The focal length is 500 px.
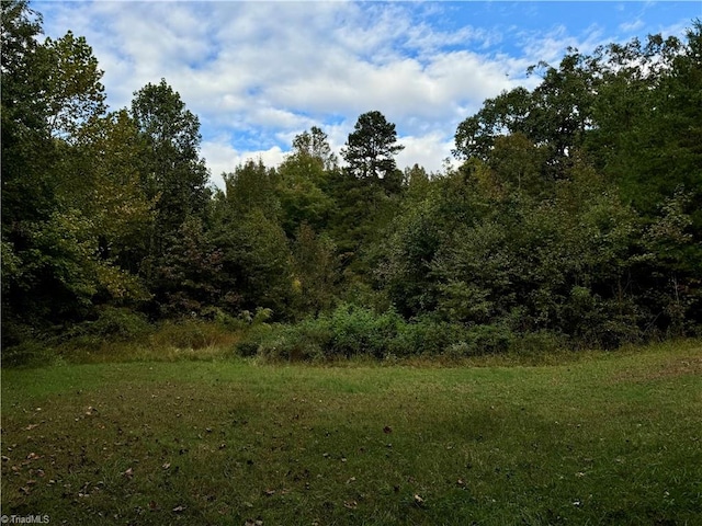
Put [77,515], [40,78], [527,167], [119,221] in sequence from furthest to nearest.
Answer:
[527,167] > [119,221] > [40,78] > [77,515]

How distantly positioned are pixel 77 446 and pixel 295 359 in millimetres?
7339

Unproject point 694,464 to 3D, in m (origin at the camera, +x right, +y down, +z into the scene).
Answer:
(3.06, 1.79, 4.45)

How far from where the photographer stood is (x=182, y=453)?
543 cm

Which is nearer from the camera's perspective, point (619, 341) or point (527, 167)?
point (619, 341)

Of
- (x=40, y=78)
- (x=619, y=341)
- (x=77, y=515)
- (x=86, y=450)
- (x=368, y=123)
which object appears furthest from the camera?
(x=368, y=123)

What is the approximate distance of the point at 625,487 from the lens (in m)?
4.18

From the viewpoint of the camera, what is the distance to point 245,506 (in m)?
4.28

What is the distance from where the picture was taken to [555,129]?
35.9 meters

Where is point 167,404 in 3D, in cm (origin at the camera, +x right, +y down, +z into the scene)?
(-277, 214, 754)

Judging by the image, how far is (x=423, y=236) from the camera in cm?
1698

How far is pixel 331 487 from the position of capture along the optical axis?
4.59 m

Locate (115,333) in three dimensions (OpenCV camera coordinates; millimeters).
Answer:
(-7628, 2294, 16203)

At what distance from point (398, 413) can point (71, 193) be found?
1060 centimetres

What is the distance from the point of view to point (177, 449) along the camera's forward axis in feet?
18.1

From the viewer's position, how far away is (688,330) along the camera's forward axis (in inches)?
522

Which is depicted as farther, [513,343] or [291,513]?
[513,343]

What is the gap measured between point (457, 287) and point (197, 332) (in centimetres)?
855

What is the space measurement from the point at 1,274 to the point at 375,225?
25551 mm

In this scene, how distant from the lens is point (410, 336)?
1297 centimetres

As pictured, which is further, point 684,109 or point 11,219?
point 684,109

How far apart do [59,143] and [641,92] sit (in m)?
24.3

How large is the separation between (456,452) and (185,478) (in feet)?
9.03
